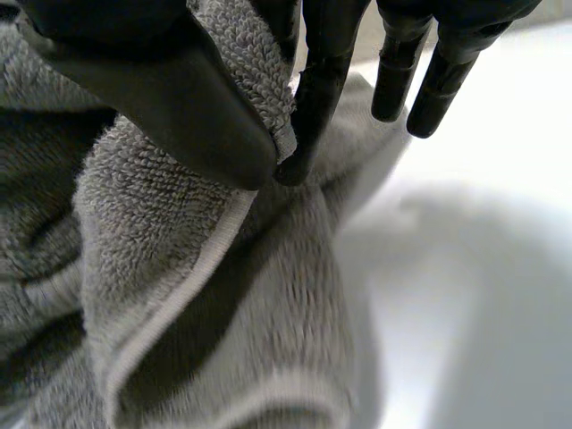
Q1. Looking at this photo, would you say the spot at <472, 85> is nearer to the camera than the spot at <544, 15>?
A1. Yes

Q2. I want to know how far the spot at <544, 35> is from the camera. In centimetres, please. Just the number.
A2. 47

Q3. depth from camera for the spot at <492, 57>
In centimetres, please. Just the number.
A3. 45

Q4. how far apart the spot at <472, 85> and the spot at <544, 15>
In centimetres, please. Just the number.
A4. 25

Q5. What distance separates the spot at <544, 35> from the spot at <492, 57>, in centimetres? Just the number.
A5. 9

